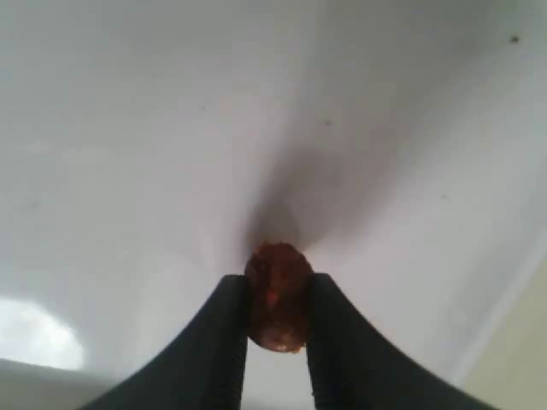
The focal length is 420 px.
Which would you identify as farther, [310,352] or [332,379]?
[310,352]

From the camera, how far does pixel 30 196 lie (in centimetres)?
11.2

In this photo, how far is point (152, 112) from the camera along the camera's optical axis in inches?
4.32

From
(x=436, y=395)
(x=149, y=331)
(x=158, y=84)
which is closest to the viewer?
(x=436, y=395)

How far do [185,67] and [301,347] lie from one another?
3.16 inches

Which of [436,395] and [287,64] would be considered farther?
[287,64]

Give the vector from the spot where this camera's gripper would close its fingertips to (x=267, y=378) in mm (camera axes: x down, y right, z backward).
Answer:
(35, -3, -32)

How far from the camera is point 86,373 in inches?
5.36

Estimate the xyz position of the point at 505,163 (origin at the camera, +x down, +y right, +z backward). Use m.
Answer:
(-0.008, 0.075, -0.137)

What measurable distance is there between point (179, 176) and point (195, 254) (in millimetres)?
26

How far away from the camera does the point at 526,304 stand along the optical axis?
16.8cm

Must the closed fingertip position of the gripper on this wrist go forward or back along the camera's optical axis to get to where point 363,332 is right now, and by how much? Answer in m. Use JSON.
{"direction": "back", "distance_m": 0.035}

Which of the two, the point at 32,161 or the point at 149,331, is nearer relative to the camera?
the point at 32,161

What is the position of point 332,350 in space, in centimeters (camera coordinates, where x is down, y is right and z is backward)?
(3.1, 1.2, -8.2)

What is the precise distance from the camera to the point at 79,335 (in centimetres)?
13.0

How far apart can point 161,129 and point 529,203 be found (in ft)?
0.403

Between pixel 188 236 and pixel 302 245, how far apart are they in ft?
0.117

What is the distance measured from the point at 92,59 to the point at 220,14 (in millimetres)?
33

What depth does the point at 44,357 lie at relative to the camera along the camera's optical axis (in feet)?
0.430

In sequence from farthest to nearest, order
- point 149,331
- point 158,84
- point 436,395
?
point 149,331
point 158,84
point 436,395

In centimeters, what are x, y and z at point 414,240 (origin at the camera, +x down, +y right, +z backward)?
(1.7, 4.8, -14.2)

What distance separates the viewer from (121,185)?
116 millimetres

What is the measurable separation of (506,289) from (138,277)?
0.132 metres

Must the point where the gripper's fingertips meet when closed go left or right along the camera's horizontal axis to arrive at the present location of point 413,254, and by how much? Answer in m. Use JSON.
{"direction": "right", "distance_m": 0.047}

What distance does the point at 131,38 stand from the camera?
0.102 metres

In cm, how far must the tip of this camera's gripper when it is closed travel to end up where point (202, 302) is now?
2.8

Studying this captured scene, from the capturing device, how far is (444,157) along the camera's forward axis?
0.434ft
